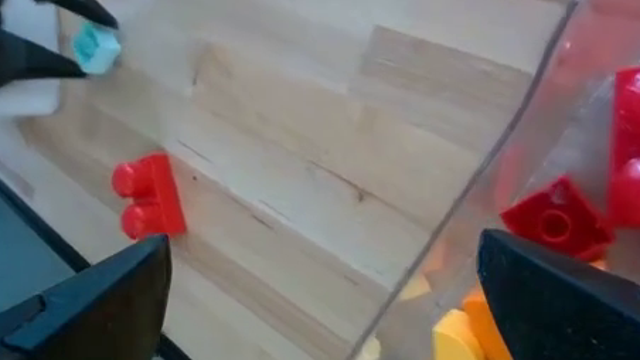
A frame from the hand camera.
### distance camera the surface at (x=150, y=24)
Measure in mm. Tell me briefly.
The distance between the lens and the surface at (x=150, y=24) is 356 mm.

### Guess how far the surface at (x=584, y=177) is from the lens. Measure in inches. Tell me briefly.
The estimated depth of the surface at (x=584, y=177) from the camera is 8.4 in.

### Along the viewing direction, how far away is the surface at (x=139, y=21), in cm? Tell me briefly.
The range from the camera to the surface at (x=139, y=21) is 36.3 cm.

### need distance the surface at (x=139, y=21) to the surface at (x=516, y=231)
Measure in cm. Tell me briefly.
Measured point to point, the surface at (x=139, y=21) and the surface at (x=516, y=231) are 31.6 cm apart.

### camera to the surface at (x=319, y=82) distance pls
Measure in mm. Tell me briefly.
From the viewpoint of this photo, the surface at (x=319, y=82) is 282 mm away.

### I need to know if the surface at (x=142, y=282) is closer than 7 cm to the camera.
no

